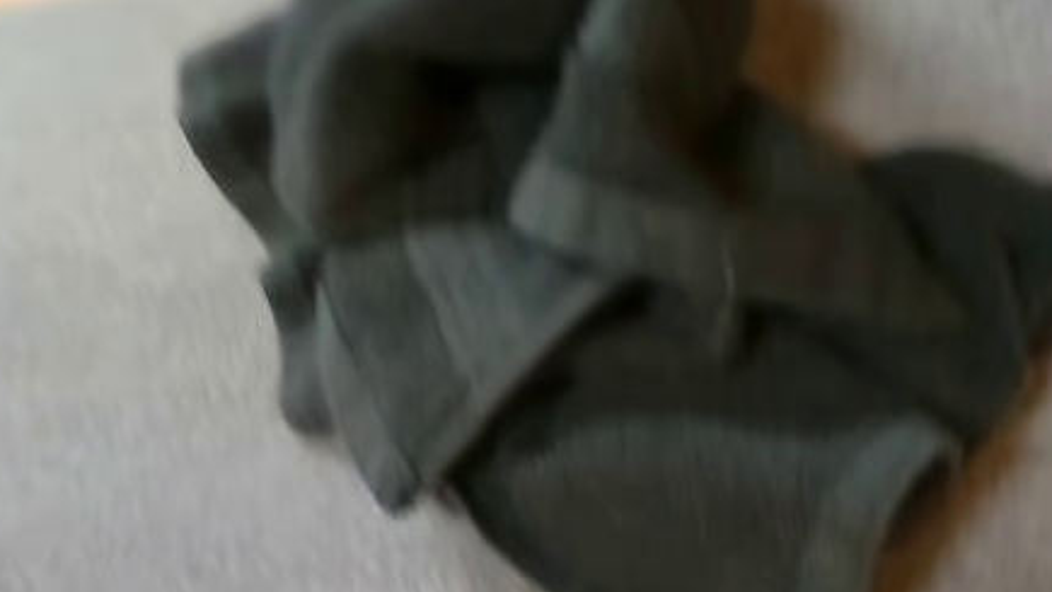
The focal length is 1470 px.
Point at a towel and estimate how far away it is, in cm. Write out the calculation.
Pixel: (584, 293)
Endpoints: (387, 506), (756, 90)
Span in the image = sqrt((756 - 387)**2 + (506 - 90)**2) = 556 px
True span ~ 15.3 cm
Depth = focal length * true span / span in the image = 1470 * 15.3 / 556 = 40.5 cm
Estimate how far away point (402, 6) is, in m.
0.409
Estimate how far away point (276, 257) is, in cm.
49.8
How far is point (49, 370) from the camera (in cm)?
52.6
